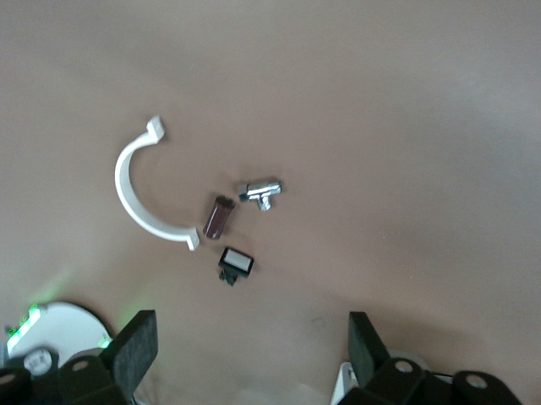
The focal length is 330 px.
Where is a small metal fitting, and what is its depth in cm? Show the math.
Location: (259, 191)
Endpoints: (259, 183), (262, 210)
Size in the image = √((262 - 259)² + (210 - 183)²) = 27 px
Actual size ≈ 3.9 cm
Distance from the camera = focal length · actual size / size in the image = 330 · 3.9 / 27 = 47.7 cm
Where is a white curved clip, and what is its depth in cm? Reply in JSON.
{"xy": [179, 234], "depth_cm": 50.0}
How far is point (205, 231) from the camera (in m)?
0.480
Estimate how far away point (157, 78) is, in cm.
40.7
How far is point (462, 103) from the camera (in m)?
0.370
